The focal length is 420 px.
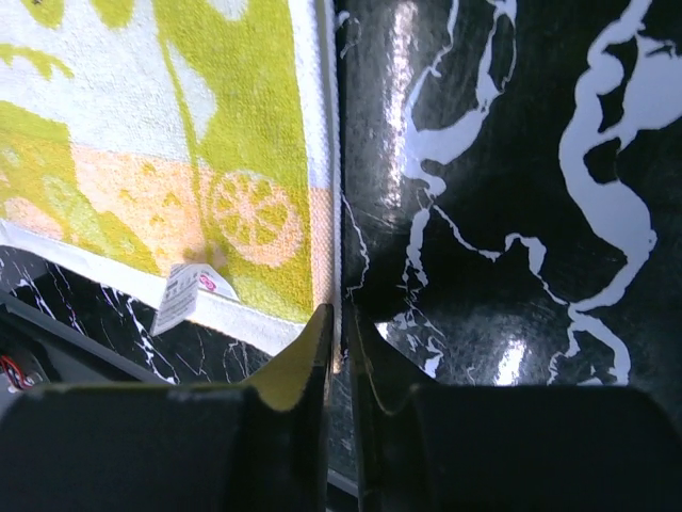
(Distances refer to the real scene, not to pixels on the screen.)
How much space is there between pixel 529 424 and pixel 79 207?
0.712ft

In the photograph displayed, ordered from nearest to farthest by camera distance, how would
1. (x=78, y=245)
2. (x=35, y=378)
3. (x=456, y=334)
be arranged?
1. (x=456, y=334)
2. (x=78, y=245)
3. (x=35, y=378)

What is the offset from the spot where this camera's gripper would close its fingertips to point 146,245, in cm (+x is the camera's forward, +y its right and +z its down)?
(3.4, -8.6, -2.6)

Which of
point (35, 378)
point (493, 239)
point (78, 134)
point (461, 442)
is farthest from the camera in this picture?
point (35, 378)

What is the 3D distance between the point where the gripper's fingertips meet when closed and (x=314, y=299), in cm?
1.1

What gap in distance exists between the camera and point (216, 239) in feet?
0.521

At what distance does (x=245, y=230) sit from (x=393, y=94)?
7.2 centimetres

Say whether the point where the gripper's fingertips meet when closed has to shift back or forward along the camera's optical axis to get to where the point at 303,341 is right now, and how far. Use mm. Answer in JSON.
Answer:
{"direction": "back", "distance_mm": 42}

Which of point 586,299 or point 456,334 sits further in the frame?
point 456,334

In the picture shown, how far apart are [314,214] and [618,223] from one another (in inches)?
3.19

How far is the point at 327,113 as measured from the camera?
0.113 metres

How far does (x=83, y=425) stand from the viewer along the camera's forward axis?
3.2 cm

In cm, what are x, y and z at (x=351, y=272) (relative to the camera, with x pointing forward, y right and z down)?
(14.3, 0.2, 0.4)

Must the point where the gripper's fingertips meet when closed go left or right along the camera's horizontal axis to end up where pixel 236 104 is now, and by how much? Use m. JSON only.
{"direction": "left", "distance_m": 0.031}

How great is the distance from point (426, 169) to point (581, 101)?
0.038 meters

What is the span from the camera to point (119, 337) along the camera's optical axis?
0.269m

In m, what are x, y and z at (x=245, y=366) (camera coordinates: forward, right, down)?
(0.209, -0.050, 0.053)

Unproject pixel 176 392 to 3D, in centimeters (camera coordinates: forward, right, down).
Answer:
(3.4, -1.4, 1.1)

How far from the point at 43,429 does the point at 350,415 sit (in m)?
0.165

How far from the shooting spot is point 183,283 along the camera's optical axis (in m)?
0.165

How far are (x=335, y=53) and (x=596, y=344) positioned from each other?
10.4 centimetres

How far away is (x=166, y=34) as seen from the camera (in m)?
0.122

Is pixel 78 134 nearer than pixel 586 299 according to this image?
No

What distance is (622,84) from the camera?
3.25 inches

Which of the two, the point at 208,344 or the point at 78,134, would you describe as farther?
the point at 208,344

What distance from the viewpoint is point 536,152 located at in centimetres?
9.6

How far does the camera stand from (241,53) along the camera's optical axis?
0.374 ft
